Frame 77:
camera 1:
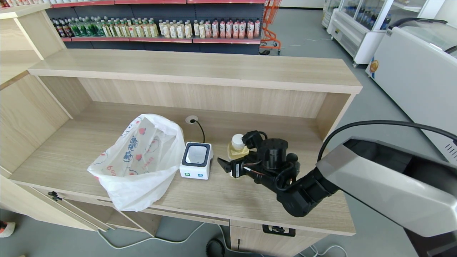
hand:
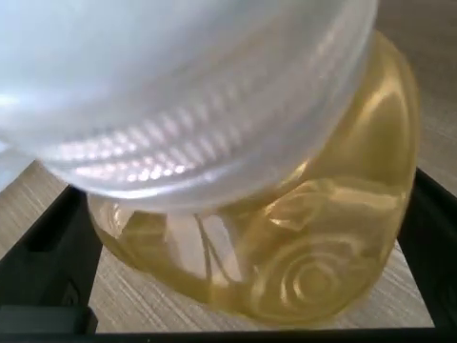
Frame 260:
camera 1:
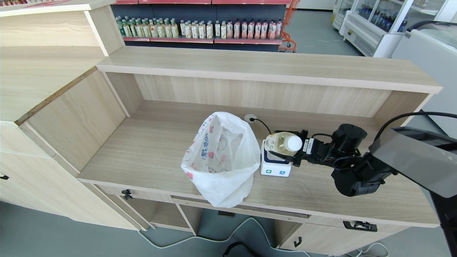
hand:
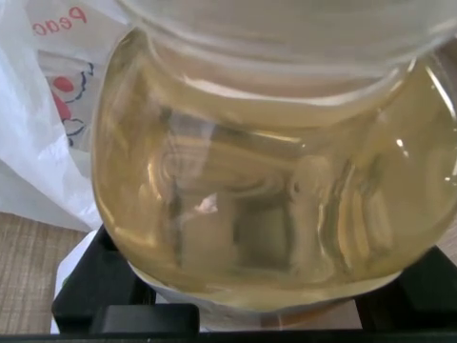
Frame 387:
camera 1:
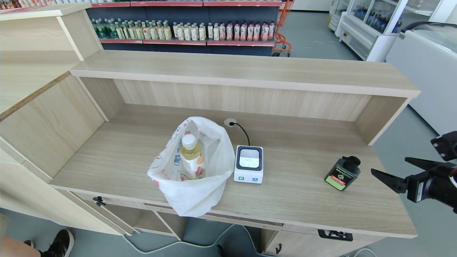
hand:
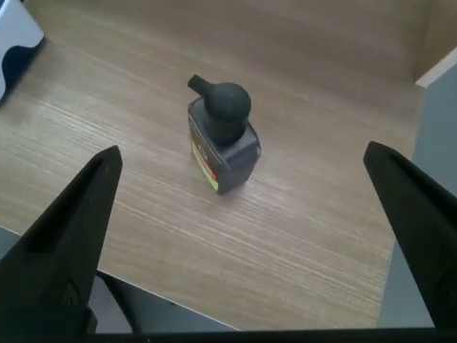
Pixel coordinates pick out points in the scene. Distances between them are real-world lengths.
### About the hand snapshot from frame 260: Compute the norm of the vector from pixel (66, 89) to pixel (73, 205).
159 millimetres

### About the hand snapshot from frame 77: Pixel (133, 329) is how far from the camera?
190 millimetres

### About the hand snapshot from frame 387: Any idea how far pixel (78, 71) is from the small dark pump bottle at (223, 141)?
236 millimetres

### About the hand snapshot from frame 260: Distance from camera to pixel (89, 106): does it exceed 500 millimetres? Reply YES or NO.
NO

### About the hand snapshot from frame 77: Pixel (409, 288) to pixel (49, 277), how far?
166 millimetres

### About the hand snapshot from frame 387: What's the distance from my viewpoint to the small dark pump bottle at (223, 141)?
227 millimetres

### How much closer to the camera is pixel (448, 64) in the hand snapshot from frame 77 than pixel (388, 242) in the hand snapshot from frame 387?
131 millimetres

